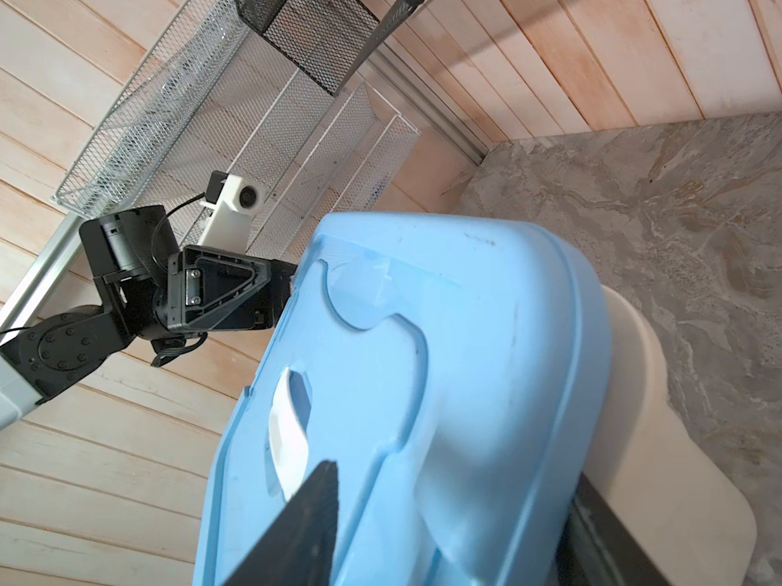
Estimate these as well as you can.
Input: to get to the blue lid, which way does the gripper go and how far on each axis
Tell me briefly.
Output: About 0.001 meters right, 0.018 meters up and 0.028 meters forward.
